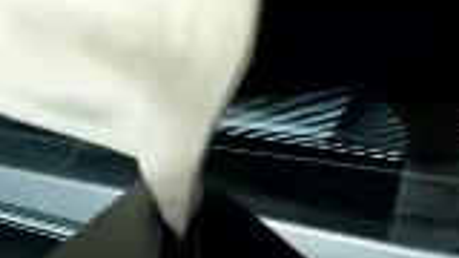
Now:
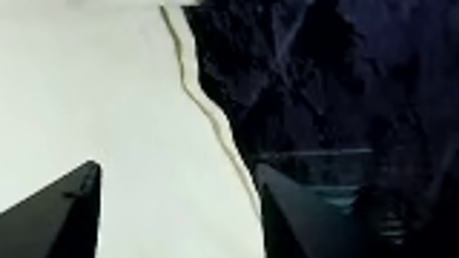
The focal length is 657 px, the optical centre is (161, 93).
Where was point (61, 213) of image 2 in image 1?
on the gripper
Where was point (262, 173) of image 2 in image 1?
on the gripper
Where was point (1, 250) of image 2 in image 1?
on the gripper
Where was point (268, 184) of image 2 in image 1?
on the gripper
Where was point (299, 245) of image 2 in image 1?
on the gripper
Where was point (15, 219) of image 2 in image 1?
on the gripper
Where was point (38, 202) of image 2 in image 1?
on the gripper
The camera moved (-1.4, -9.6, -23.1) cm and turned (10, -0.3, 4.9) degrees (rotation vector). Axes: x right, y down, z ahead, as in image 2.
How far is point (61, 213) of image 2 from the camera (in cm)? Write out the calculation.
Same point in image 1: it moves with the camera, so can't triangulate
Depth by eye: about 15.5 cm
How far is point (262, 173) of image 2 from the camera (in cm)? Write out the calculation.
Same point in image 1: it moves with the camera, so can't triangulate
Depth by eye: about 18.9 cm
